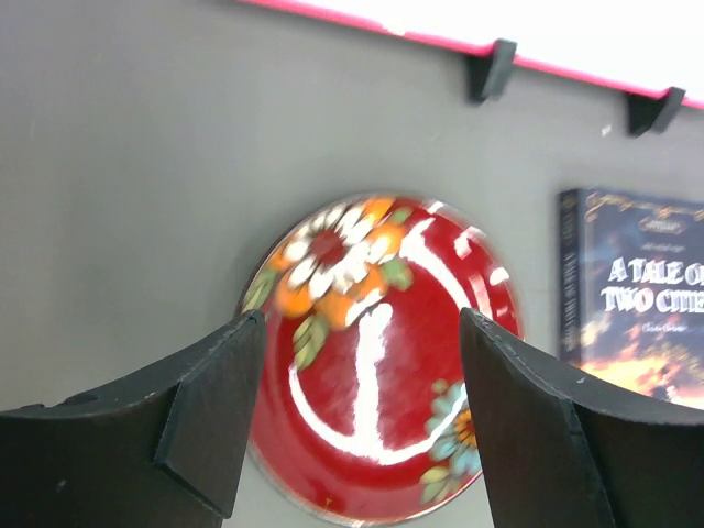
<question>Where, left or right, would the book near (x=631, y=246) be in a top-bottom flipped copy of the picture?</question>
<answer>right</answer>
<question>Suppose the picture is shown in a mirror. Does the whiteboard near (x=622, y=44) then appear on the right?</question>
<answer>no</answer>
<question>To find the book near (x=631, y=246) in a copy of this photo rotated 180 degrees, should you look on the left or right?</question>
<answer>left</answer>
